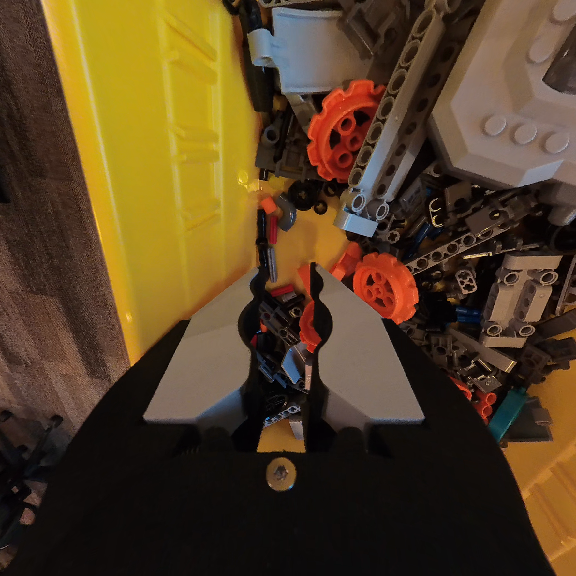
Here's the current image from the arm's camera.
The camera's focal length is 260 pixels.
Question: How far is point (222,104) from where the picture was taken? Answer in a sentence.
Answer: From the lens, point (222,104) is about 94 millimeters away.

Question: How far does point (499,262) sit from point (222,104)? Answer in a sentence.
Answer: distance from point (222,104) to point (499,262) is roughly 154 millimeters

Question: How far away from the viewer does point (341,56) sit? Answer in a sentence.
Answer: From the lens, point (341,56) is about 102 millimeters away.

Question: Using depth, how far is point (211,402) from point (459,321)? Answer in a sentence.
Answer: Taking depth into account, point (211,402) and point (459,321) are 160 millimeters apart.

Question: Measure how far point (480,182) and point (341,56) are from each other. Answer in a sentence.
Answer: Between point (480,182) and point (341,56), the distance is 71 millimeters.

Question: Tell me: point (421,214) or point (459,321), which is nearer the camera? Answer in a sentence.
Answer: Of point (421,214) and point (459,321), the shallower in depth is point (421,214).

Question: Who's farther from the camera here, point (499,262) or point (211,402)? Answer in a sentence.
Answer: Of the two, point (499,262) and point (211,402), the farther is point (499,262).

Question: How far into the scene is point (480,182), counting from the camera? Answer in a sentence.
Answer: The picture puts point (480,182) at a depth of 95 millimeters.

